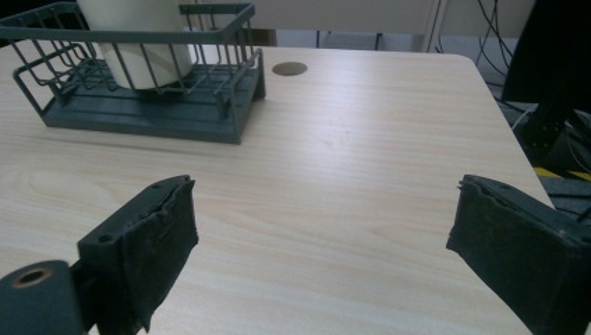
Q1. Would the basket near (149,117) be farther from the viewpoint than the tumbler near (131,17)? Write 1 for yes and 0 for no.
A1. 1

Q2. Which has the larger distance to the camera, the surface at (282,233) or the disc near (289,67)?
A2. the disc near (289,67)

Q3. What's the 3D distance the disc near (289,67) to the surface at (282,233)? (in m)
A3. approximately 0.290 m

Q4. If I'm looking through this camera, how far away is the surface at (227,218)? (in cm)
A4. approximately 22.7 cm

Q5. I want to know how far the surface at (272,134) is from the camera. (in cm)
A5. approximately 30.5 cm

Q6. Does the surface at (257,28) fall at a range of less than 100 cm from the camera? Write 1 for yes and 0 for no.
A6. 0

